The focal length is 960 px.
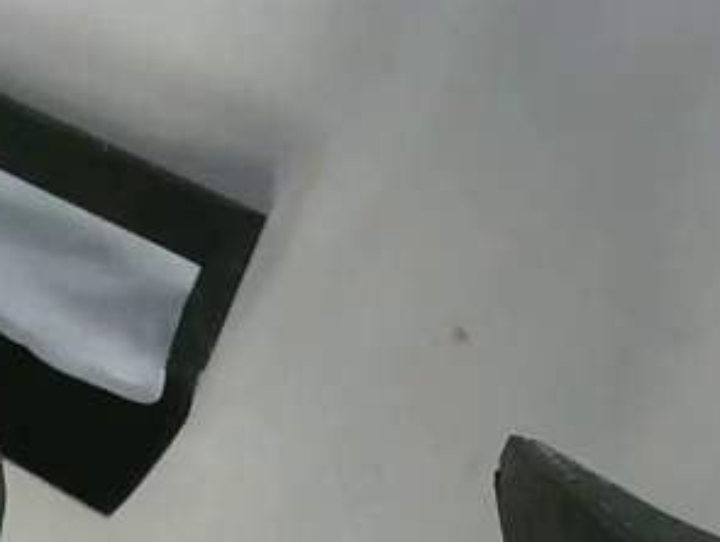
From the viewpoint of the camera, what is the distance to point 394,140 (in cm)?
28.0

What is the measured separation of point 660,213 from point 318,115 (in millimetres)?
99

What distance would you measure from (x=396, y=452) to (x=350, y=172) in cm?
8.3

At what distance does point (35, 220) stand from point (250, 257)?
0.083 m

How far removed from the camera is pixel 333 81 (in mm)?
285

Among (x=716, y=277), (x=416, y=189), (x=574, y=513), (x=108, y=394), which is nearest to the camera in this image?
(x=574, y=513)

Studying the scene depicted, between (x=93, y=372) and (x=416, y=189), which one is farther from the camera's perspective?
(x=93, y=372)

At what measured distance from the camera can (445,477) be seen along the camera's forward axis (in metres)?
0.274

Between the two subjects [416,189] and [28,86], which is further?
[28,86]

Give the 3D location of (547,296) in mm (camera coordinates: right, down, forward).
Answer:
(51, 7, 268)

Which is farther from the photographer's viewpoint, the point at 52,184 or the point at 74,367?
the point at 74,367

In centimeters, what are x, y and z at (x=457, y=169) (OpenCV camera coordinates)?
(2.7, -2.8, 27.5)

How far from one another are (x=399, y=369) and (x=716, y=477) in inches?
3.48

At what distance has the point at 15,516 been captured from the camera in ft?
1.031

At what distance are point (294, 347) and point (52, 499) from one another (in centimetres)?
10.2

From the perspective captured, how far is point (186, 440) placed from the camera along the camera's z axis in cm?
29.7

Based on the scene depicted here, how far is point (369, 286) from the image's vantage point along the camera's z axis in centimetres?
28.1

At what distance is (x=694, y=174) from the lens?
0.848 feet

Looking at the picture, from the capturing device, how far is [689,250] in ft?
0.848

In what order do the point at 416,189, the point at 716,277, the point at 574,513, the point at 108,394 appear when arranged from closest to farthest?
the point at 574,513, the point at 716,277, the point at 416,189, the point at 108,394

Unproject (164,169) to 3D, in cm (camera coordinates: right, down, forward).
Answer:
(-5.8, -3.0, 27.9)

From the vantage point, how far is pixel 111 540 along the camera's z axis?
0.304 meters
